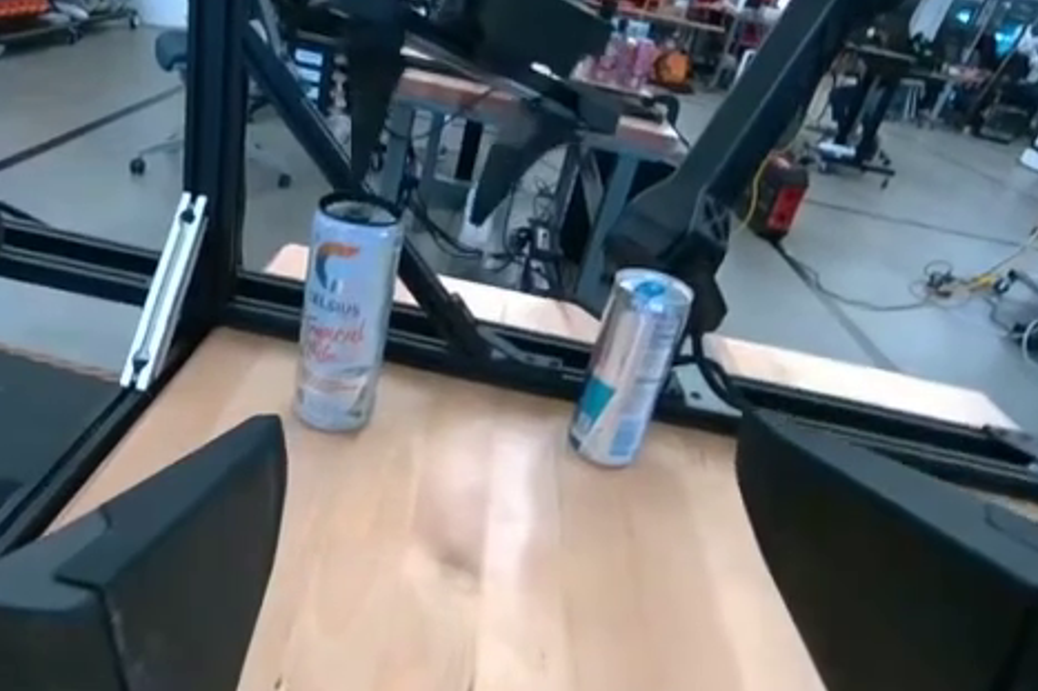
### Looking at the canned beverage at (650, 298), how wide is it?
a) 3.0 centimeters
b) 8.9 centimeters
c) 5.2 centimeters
c

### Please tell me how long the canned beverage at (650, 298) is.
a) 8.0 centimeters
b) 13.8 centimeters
b

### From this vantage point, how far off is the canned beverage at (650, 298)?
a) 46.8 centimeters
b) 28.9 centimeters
a

